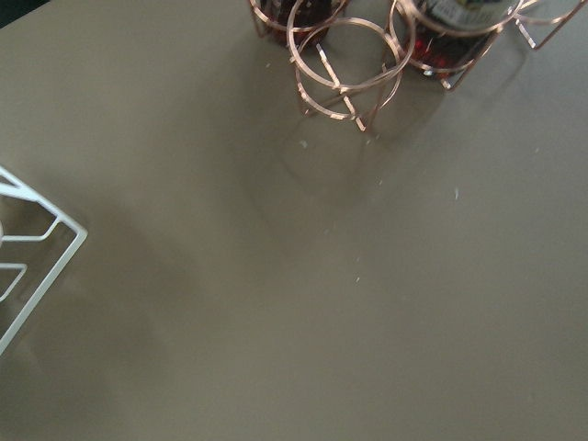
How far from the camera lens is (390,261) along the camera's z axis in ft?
1.261

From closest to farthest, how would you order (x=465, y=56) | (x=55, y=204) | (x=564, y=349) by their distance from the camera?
(x=465, y=56) < (x=564, y=349) < (x=55, y=204)

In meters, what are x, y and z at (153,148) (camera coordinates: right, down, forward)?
(-0.134, -0.071, 0.407)

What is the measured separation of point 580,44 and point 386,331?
1.043ft

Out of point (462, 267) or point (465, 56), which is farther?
point (462, 267)

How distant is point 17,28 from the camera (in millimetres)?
426

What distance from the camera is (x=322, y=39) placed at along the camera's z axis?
1.332 ft

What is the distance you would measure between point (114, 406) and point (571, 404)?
403 millimetres

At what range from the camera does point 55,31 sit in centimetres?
42.3

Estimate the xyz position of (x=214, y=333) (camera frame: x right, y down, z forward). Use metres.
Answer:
(-0.073, 0.100, 0.388)

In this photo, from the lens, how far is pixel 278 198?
39.5 cm

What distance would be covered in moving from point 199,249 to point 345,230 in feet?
0.446

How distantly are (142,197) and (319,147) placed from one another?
0.172 m

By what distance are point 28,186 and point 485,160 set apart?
431 mm

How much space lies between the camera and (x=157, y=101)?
1.347 feet

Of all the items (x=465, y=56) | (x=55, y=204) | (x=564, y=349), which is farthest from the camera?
(x=55, y=204)

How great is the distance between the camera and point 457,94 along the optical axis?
394 millimetres

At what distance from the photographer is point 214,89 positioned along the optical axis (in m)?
0.408

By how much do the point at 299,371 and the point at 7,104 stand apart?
38.3 cm

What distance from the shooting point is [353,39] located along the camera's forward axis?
404 mm

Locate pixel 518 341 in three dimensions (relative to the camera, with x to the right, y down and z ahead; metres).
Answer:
(0.195, 0.103, 0.372)

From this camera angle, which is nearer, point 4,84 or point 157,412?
point 157,412

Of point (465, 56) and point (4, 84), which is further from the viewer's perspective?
point (4, 84)
